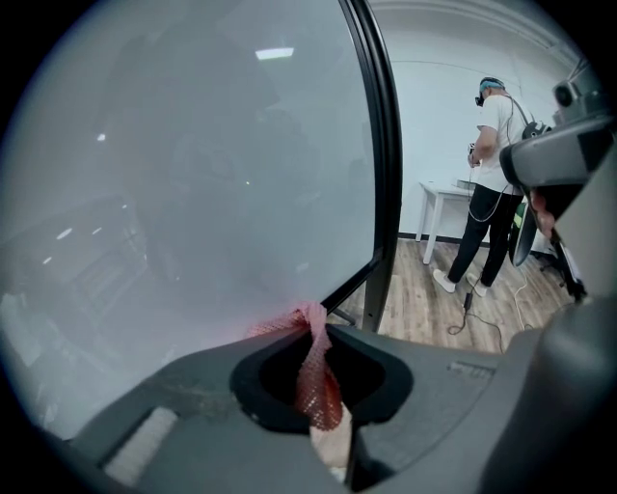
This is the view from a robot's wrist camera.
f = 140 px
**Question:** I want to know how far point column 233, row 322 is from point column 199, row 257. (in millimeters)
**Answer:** about 51 millimeters

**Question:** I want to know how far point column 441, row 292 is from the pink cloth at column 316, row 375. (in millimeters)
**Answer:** about 1431 millimeters

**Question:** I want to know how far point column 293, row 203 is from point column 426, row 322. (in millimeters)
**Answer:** about 1229 millimeters

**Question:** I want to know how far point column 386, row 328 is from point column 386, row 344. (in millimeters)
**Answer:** about 1038 millimeters

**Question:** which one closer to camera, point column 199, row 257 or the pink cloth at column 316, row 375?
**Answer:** point column 199, row 257

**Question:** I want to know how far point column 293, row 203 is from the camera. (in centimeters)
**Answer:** about 9.1 centimeters

